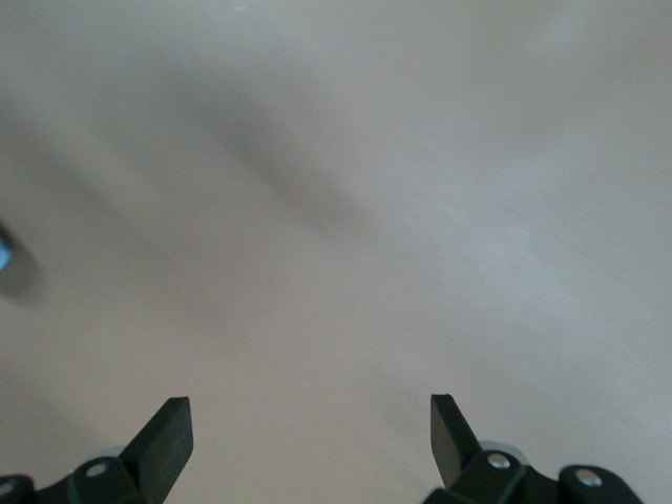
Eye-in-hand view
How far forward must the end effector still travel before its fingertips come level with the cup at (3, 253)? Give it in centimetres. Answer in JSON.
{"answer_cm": 21.7}
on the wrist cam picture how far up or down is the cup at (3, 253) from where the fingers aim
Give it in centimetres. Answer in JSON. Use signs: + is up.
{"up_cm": 3.5}
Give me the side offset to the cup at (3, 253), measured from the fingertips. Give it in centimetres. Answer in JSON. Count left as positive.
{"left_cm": 29.7}
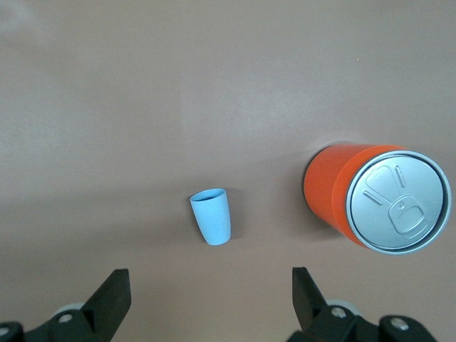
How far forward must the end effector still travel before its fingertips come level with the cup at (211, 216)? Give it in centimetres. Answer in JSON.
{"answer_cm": 39.3}
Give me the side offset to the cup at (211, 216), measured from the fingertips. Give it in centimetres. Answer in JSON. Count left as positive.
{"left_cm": 2.3}
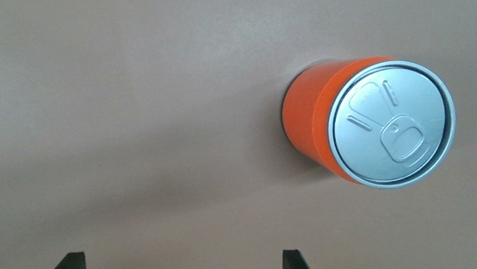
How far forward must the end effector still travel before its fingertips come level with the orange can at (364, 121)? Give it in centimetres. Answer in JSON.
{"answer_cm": 26.7}
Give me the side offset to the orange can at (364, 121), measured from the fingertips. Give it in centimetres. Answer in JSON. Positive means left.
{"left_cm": -21.5}
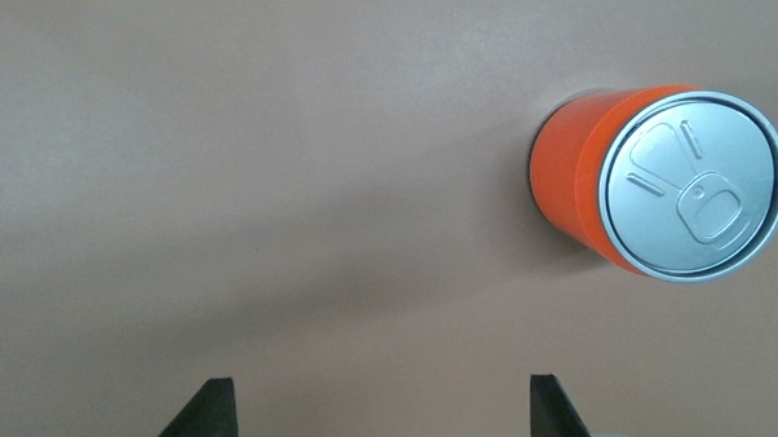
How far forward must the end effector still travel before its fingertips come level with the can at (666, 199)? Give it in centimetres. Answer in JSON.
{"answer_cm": 26.8}
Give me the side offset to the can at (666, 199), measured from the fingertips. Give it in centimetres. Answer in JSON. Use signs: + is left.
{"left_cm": -22.8}
